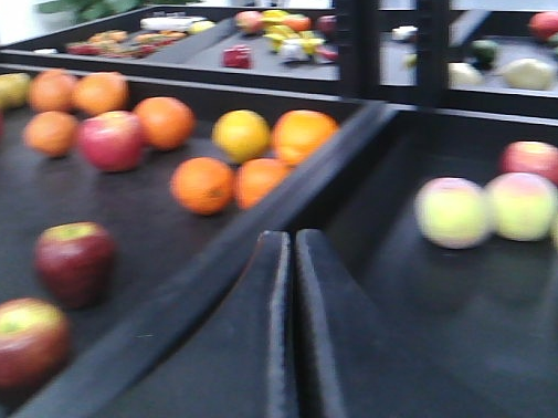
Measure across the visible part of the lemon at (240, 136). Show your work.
True size ≈ 7.8 cm
Edge pixels: (225, 152), (261, 116)
Size in the image = sqrt((261 - 225)^2 + (152 - 116)^2) = 51 px
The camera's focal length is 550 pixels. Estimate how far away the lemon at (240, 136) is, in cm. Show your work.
Depth = focal length * true size / size in the image = 550 * 7.8 / 51 = 84.1 cm
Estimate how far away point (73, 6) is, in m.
2.868
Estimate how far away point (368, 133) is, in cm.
76.3
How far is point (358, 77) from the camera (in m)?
0.907
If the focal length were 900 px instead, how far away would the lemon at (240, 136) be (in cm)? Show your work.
Depth = focal length * true size / size in the image = 900 * 7.8 / 51 = 137.6 cm
